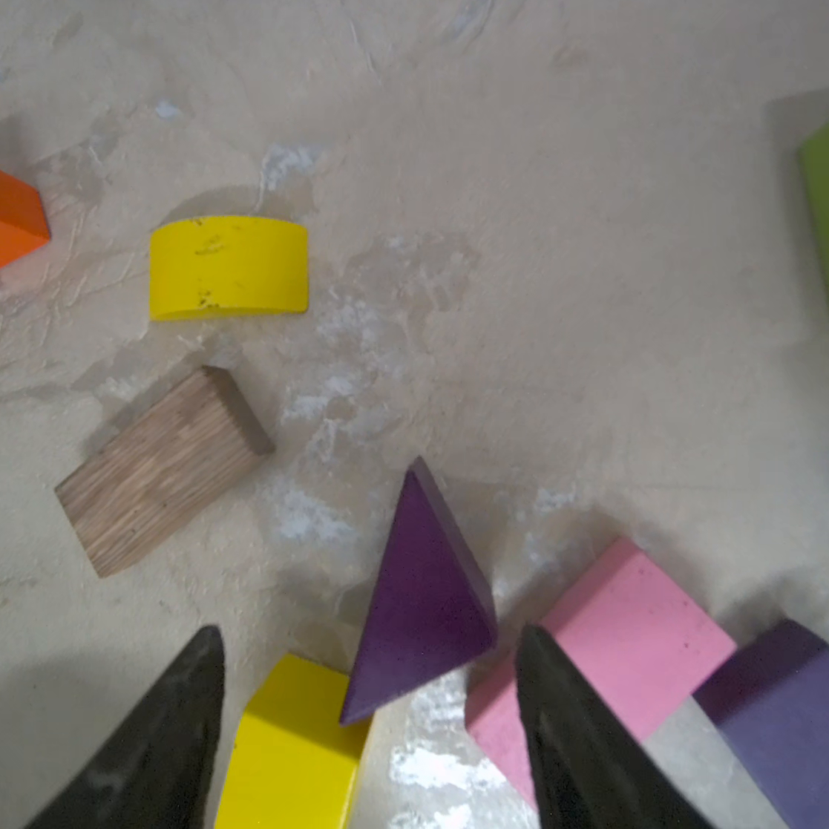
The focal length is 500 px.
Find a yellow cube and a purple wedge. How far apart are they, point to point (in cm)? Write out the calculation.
Yellow cube: at (292, 741), depth ≈ 11.9 cm
Purple wedge: at (418, 603), depth ≈ 11.6 cm
Gap in the image plane ≈ 4.4 cm
Depth gap = 11.9 - 11.6 = 0.3 cm
Straight-line distance = √(gap in the image plane² + depth gap²) = √(4.4² + 0.3²) = 4.4 cm
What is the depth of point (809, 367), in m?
0.129
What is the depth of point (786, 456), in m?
0.129
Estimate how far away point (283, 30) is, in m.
0.162
